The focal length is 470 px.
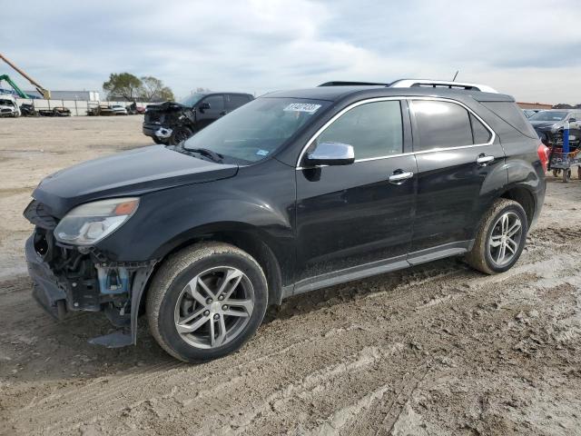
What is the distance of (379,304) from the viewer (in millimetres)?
4027

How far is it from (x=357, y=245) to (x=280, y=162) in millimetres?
904

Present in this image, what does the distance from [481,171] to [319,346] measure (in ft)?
7.25

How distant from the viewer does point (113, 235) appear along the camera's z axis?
107 inches

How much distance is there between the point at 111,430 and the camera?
2504mm

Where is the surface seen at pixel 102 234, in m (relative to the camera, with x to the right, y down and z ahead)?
(-1.11, 0.10, 2.74)

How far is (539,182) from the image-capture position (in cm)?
476

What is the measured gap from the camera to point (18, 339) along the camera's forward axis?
133 inches

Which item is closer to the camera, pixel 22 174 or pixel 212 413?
pixel 212 413

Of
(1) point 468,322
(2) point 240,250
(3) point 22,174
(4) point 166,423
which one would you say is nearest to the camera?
(4) point 166,423

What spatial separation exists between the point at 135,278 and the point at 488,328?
2.67 meters

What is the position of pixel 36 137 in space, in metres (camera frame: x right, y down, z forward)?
(-10.98, -3.48, 20.19)

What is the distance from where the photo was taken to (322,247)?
3.44 meters

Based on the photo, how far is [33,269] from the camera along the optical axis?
3.17m

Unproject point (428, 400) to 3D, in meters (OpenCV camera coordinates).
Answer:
(0.82, 1.08, 2.77)

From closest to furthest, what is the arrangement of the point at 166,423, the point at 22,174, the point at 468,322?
the point at 166,423 < the point at 468,322 < the point at 22,174

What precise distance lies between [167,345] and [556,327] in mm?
2959

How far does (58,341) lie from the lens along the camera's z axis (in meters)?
3.36

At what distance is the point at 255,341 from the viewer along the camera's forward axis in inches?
135

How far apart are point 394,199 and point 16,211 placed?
5821 millimetres

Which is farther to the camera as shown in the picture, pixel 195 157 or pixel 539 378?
pixel 195 157

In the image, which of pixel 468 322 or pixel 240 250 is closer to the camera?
pixel 240 250

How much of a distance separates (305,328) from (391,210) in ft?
3.77
